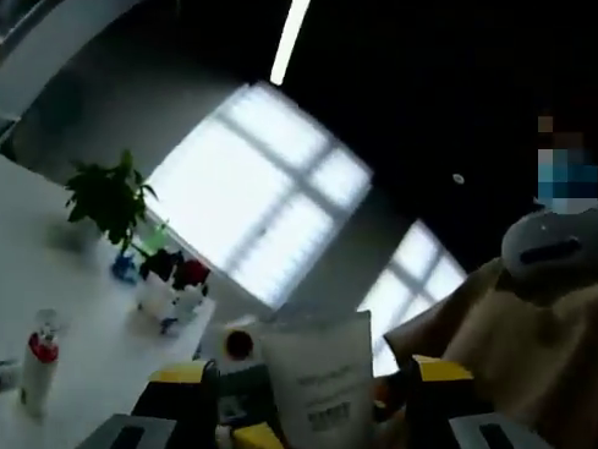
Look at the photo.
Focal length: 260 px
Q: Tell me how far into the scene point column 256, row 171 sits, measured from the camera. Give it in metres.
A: 2.365
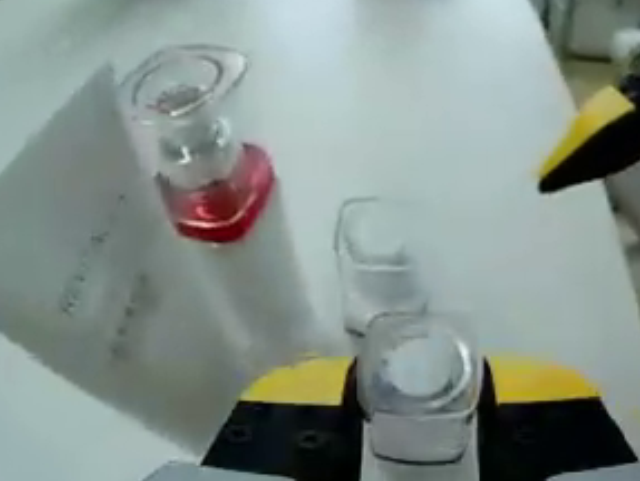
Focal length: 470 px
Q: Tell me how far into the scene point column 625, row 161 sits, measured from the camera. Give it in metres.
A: 0.150
